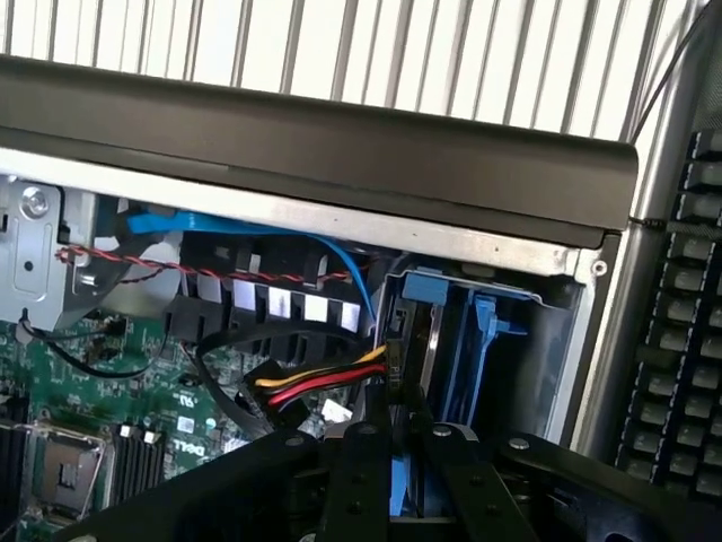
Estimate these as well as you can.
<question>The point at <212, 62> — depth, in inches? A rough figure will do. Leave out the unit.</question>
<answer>14</answer>
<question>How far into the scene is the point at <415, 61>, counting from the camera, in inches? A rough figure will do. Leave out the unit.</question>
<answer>13</answer>
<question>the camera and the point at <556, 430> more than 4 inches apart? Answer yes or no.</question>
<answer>Yes</answer>
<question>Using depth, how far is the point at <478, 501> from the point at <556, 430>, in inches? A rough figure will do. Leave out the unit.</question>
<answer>4</answer>
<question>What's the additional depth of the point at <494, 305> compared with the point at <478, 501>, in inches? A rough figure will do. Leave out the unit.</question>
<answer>4</answer>
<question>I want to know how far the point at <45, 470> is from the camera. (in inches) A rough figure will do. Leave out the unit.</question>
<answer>15</answer>
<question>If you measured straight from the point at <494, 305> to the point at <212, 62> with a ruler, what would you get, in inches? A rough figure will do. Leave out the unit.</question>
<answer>12</answer>
